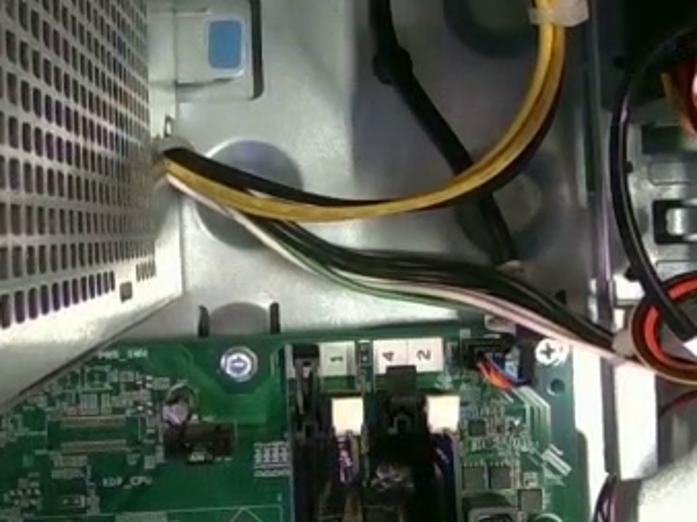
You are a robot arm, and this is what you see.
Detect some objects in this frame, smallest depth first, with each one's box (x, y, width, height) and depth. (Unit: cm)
- black cable: [163, 93, 398, 117], 17.7 cm
- black cable: [252, 217, 360, 130], 19.0 cm

